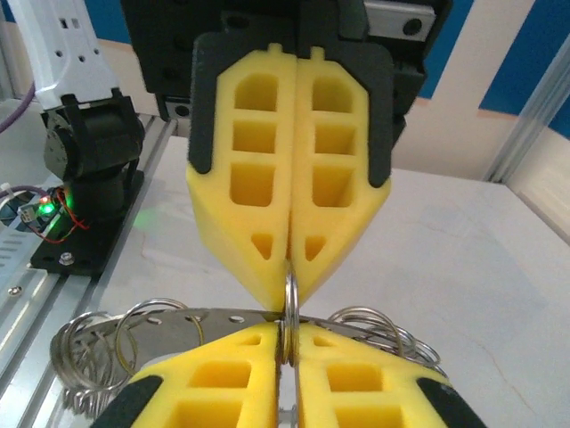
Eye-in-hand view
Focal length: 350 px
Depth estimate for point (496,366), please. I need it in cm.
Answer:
36.6 cm
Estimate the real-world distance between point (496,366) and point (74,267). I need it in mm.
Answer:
450 mm
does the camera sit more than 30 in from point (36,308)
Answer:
Nope
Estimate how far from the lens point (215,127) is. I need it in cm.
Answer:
8.3 cm
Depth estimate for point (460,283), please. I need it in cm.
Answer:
46.1 cm
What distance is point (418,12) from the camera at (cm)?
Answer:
10.8 cm
